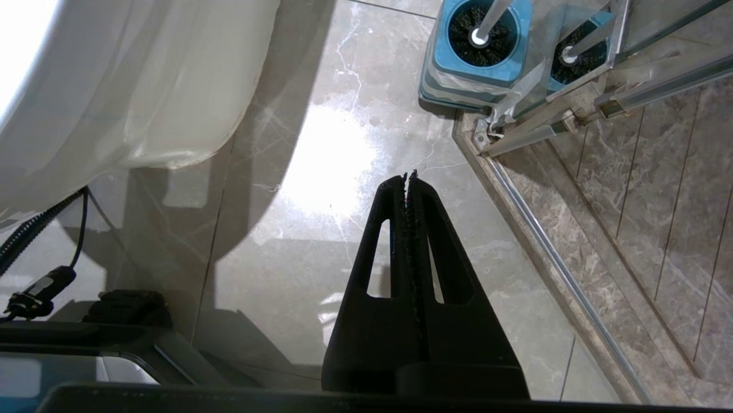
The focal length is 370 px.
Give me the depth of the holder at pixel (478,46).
42.9 cm
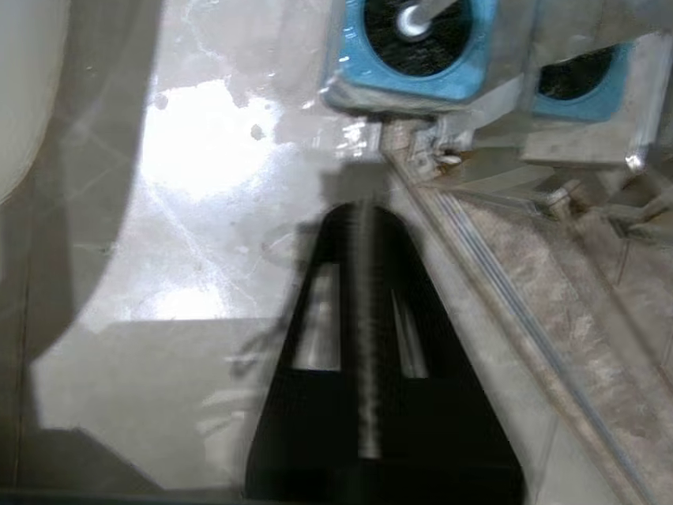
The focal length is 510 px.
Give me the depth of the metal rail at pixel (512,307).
53.7 cm
